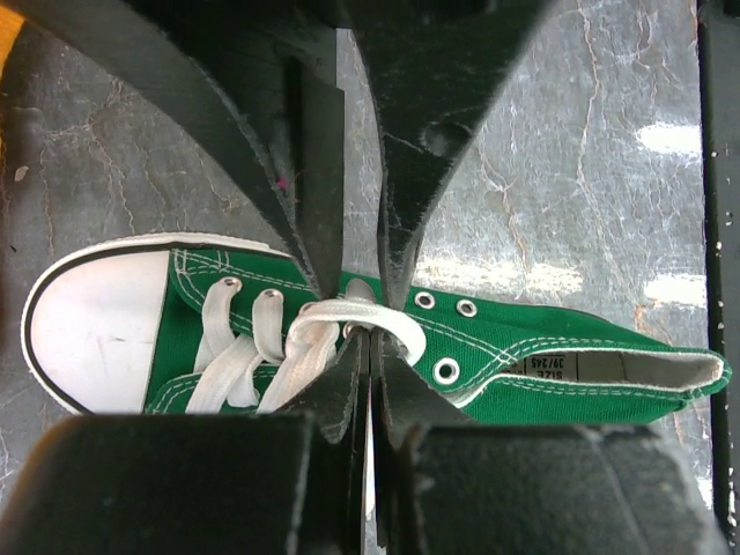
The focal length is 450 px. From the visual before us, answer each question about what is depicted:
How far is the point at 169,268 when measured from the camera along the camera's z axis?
0.171m

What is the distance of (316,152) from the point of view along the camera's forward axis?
117 mm

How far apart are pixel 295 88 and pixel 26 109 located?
19.7 centimetres

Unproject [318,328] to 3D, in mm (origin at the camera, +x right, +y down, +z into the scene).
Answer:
(-17, 14, 131)

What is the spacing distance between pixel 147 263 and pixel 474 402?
138 mm

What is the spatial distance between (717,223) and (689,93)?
0.079 m

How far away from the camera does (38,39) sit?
0.224 metres

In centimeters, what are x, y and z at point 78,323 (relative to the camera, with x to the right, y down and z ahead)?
(-11.0, 1.6, 16.6)

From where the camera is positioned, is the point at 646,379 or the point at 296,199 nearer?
the point at 296,199

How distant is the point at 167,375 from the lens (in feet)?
0.547

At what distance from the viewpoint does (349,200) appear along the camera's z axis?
0.750ft

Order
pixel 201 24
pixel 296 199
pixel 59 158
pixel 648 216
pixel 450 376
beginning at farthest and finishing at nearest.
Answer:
pixel 648 216 > pixel 59 158 > pixel 450 376 > pixel 296 199 > pixel 201 24

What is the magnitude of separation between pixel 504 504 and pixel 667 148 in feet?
0.939

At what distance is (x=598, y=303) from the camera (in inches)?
9.20

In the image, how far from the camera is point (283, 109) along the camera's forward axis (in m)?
0.095

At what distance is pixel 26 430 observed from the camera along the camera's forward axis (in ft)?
0.639

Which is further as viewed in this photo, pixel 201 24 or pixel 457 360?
pixel 457 360
